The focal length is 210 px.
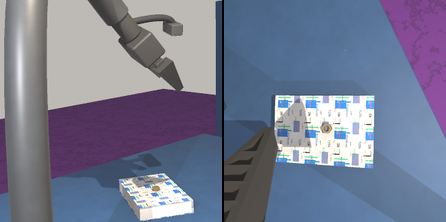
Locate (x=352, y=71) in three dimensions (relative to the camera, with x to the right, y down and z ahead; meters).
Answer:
(0.034, -0.078, 0.409)

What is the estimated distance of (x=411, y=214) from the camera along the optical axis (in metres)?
0.388

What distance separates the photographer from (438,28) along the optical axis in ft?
3.448

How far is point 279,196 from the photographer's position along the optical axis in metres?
0.425

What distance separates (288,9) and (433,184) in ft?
1.471

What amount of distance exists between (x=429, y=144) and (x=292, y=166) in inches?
10.60

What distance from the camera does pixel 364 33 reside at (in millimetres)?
407

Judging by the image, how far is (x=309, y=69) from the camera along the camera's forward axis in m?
0.421

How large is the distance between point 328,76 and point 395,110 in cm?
14.7

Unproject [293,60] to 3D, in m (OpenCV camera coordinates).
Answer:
(-0.087, -0.106, 0.426)

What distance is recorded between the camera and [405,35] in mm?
1072

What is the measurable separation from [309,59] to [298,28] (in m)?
0.071

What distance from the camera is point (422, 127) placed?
0.388m

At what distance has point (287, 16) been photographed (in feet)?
1.411

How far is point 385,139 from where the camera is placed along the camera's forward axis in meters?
0.397

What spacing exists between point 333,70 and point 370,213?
28.6 cm

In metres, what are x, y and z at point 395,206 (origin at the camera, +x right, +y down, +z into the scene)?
(0.112, 0.179, 0.392)

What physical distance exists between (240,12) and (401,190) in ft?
1.642
